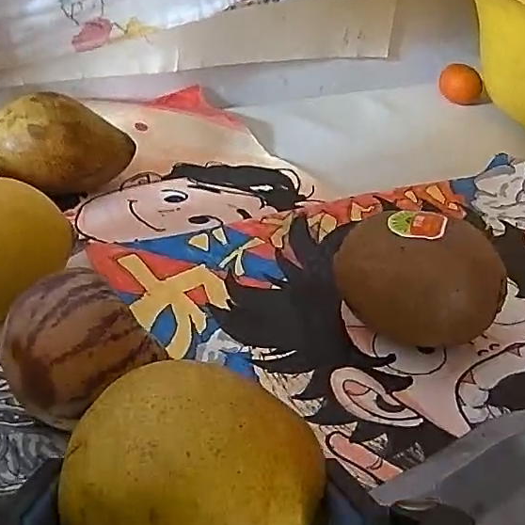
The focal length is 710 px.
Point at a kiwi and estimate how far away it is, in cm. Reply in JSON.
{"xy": [421, 278], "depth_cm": 23.3}
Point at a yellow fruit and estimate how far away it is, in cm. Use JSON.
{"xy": [192, 482], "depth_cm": 11.1}
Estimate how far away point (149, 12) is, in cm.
38.5
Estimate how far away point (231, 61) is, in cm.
44.6
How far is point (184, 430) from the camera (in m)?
0.116
